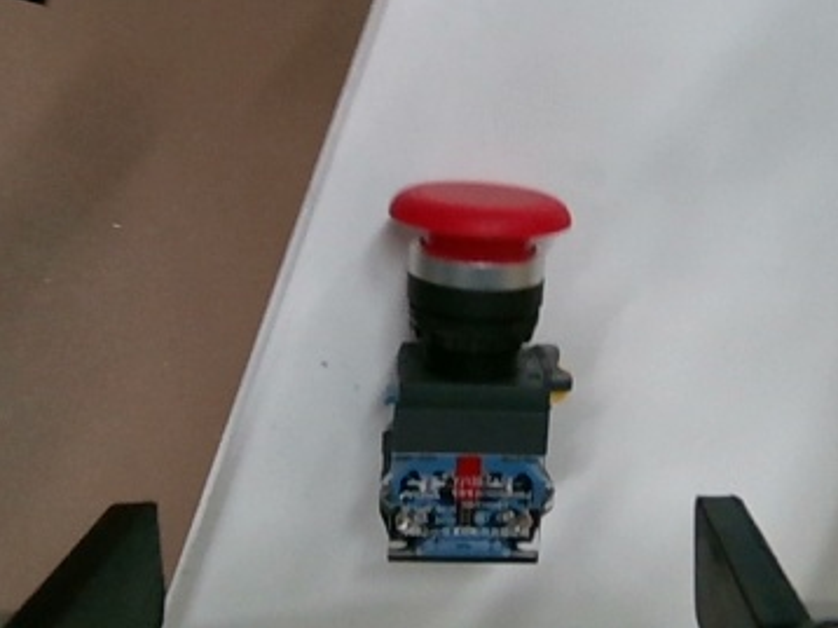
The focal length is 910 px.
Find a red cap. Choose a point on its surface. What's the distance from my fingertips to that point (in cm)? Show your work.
Where the fingertips would meet: pixel (428, 514), depth ≈ 16.4 cm
Red cap: pixel (474, 221), depth ≈ 18.2 cm
Ahead = object depth - fingertip depth = 18.2 - 16.4 = 1.8 cm
Right of the fingertips ≈ 0.8 cm
Down from the fingertips ≈ -5.2 cm
Distance = √(ahead² + right² + down²) = √(1.8² + 0.8² + (-5.2)²) = 5.6 cm
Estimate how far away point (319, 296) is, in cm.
21.0
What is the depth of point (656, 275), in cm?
22.0
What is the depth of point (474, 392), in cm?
18.3
